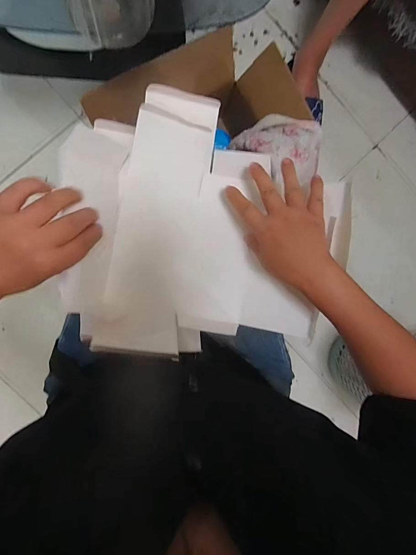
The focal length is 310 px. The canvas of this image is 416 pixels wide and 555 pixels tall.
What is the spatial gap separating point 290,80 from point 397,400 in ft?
1.917

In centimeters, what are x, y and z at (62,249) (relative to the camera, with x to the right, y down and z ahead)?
(-14.1, -2.7, 30.6)

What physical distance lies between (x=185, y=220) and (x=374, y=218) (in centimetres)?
73.5

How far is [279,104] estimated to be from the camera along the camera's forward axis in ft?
2.114

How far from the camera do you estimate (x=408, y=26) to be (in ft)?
2.337

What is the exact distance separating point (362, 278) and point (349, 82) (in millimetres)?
573

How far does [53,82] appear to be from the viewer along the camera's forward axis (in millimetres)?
804

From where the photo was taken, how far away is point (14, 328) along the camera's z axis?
0.814m

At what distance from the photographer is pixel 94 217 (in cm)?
35.0

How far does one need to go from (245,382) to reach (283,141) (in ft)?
1.380

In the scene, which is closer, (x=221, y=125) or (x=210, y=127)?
(x=210, y=127)

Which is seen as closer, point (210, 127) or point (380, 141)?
point (210, 127)

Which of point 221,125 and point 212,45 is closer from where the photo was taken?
point 212,45

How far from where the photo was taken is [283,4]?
869mm

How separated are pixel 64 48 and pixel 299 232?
0.684 metres

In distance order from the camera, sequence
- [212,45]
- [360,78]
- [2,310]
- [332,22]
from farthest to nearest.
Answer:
1. [360,78]
2. [2,310]
3. [332,22]
4. [212,45]

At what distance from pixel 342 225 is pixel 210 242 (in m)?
0.173

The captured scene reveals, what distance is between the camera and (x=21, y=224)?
287 millimetres

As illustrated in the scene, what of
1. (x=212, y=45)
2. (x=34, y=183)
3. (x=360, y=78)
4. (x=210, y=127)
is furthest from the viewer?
(x=360, y=78)

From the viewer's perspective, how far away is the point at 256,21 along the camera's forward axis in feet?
2.838

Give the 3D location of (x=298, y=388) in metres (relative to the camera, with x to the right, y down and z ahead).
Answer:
(0.258, 0.316, 0.897)

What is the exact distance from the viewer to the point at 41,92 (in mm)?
816

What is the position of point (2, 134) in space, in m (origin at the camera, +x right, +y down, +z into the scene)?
(-0.552, -0.384, 0.846)
